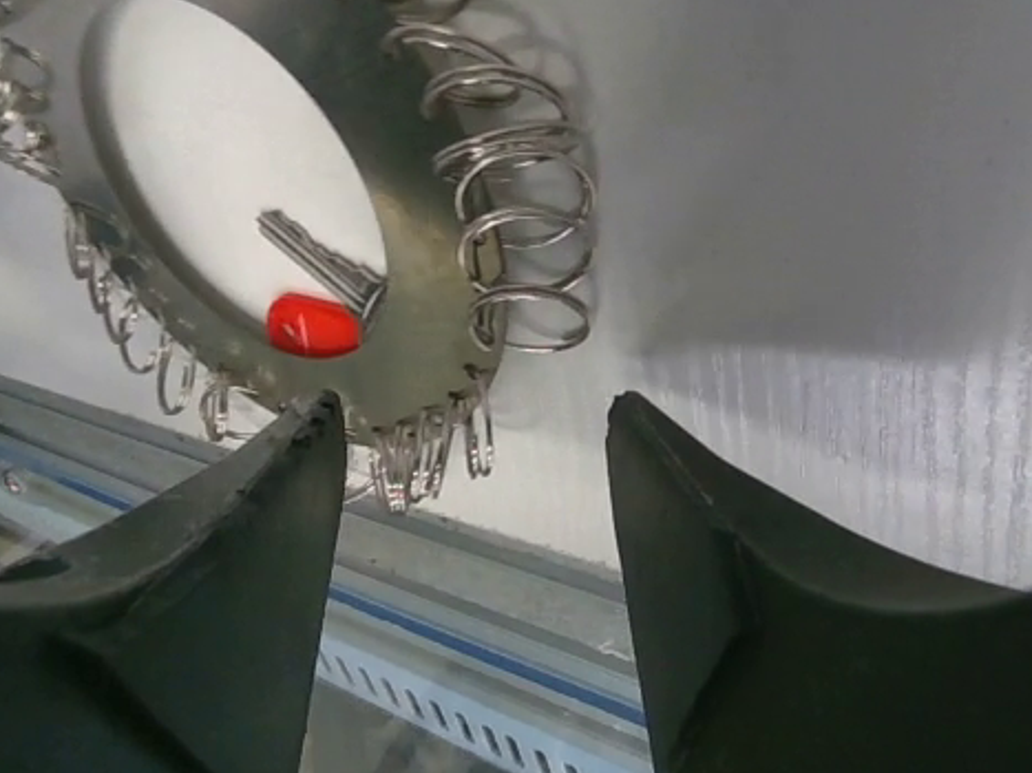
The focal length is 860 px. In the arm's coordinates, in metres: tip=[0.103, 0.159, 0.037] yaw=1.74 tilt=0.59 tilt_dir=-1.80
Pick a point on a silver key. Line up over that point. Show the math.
Silver key: at (356, 283)
Spot straight below the gripper: (543, 333)
Offset right in the image ≈ -0.046 m
Offset up in the image ≈ -0.005 m, after correcting for the viewing angle (in raw pixels, the point is above the landing spot)
Image right, in the arm's axes = (cos(yaw), sin(yaw)) = (cos(1.74), sin(1.74)) = (-0.168, 0.986)
Image up, in the arm's axes = (-sin(yaw), cos(yaw)) = (-0.986, -0.168)
Move = offset right * image right + offset up * image up = -0.046 * (-0.168, 0.986) + (-0.005) * (-0.986, -0.168) = (0.013, -0.045) m
Goal = tip + move = (0.103, 0.159) + (0.013, -0.045) = (0.116, 0.114) m
Length of the move = sqrt(0.013^2 + (-0.045)^2) = 0.047 m
Lined up to begin with (within 0.02 m)? 0.047 >= 0.02, so no
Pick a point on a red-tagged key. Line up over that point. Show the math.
Red-tagged key: at (312, 327)
Spot straight below the gripper: (543, 333)
Offset right in the image ≈ -0.060 m
Offset up in the image ≈ -0.023 m
Image right, in the arm's axes = (cos(yaw), sin(yaw)) = (cos(1.74), sin(1.74)) = (-0.168, 0.986)
Image up, in the arm's axes = (-sin(yaw), cos(yaw)) = (-0.986, -0.168)
Move = offset right * image right + offset up * image up = -0.060 * (-0.168, 0.986) + (-0.023) * (-0.986, -0.168) = (0.033, -0.055) m
Goal = tip + move = (0.103, 0.159) + (0.033, -0.055) = (0.136, 0.104) m
Length of the move = sqrt(0.033^2 + (-0.055)^2) = 0.064 m
Lined up to begin with (within 0.02 m)? 0.064 >= 0.02, so no
